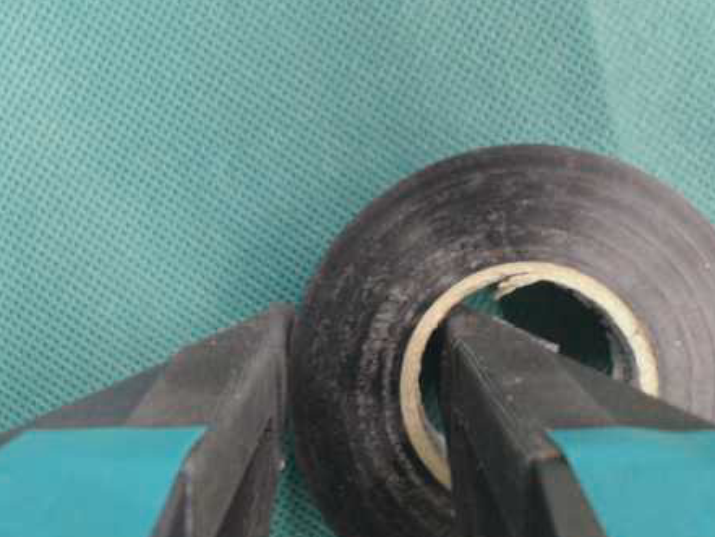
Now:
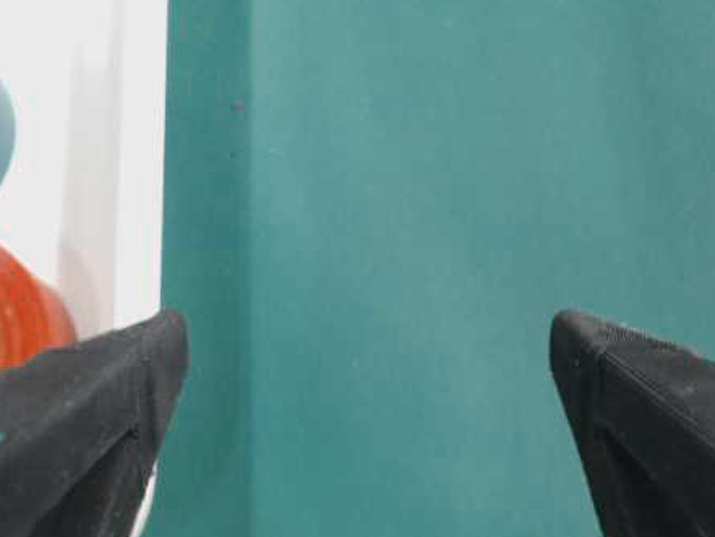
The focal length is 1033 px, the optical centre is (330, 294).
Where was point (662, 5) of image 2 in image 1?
out of view
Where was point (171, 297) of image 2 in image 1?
out of view
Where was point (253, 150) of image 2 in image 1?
out of view
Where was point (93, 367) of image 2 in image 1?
on the gripper
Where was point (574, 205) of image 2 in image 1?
out of view
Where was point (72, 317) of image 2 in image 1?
out of view
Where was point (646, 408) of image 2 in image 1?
on the gripper
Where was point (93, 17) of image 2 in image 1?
out of view
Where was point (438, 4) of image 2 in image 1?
out of view
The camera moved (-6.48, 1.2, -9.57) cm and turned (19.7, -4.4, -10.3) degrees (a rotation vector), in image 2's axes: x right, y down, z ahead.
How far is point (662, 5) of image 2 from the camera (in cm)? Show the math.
Same point in image 1: out of view, so can't triangulate
Depth ≈ 28.8 cm
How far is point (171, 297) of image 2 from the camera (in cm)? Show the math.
Same point in image 1: out of view, so can't triangulate
Depth ≈ 27.8 cm
